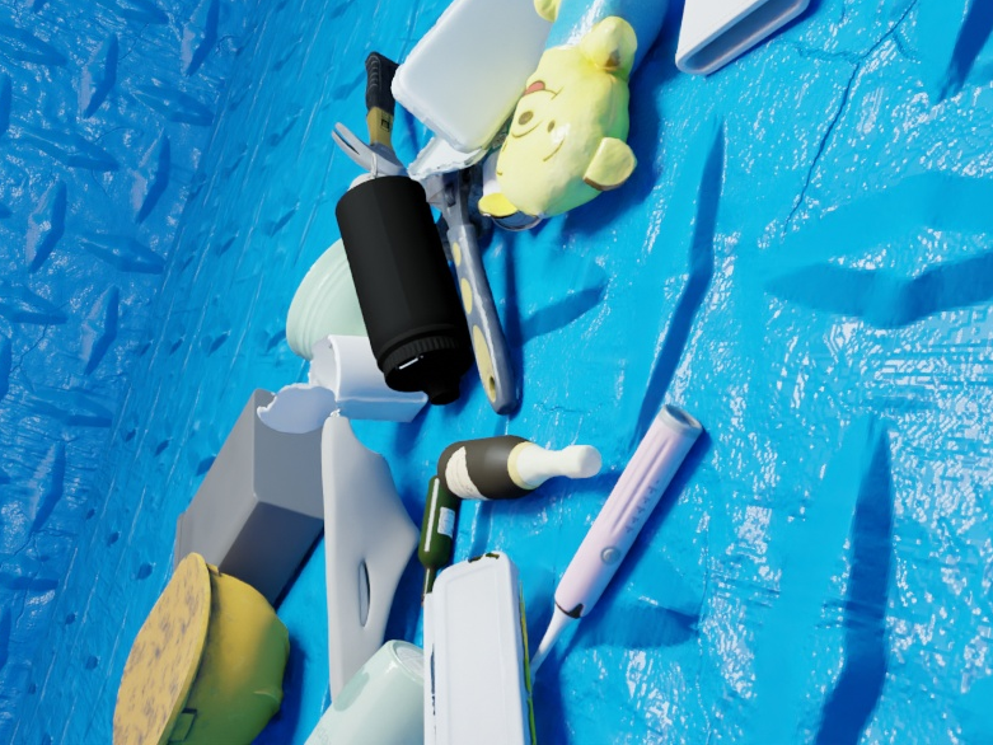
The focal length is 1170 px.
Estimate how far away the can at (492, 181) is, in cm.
98.5
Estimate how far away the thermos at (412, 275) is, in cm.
102.5
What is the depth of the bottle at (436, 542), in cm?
92.2
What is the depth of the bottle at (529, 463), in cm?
81.3
